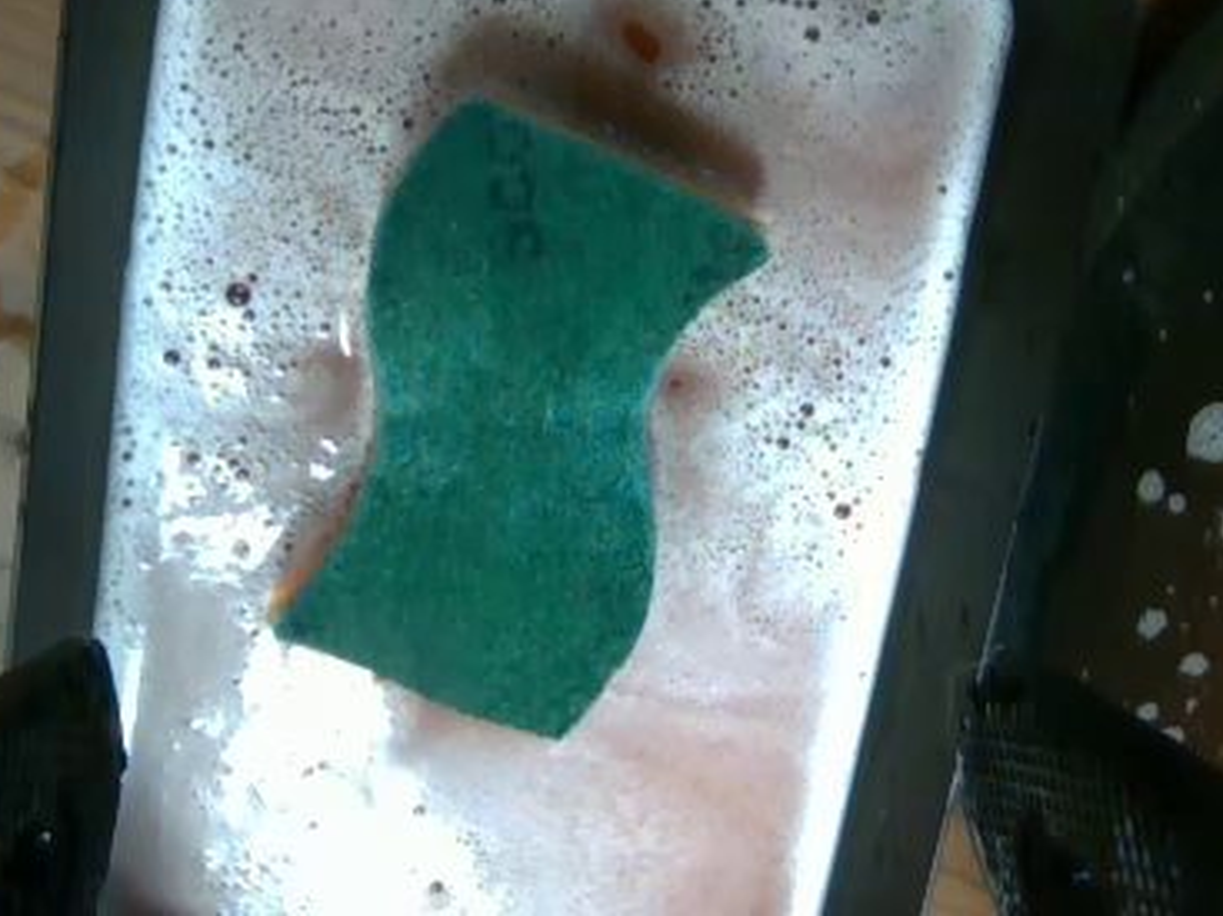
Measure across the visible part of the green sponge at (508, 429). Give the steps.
True span ≈ 11.9 cm
Edges: (420, 692), (603, 149)
Span in the image = √((603 - 420)² + (692 - 149)²) = 573 px
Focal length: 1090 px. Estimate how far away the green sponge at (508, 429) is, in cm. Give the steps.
Distance = focal length · true span / span in the image = 1090 · 11.9 / 573 = 22.6 cm
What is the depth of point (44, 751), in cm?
8.2
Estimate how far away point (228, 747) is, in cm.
23.6
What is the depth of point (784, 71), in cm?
21.8
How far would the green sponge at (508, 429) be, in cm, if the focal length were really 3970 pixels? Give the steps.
Distance = focal length · true span / span in the image = 3970 · 11.9 / 573 = 82.4 cm
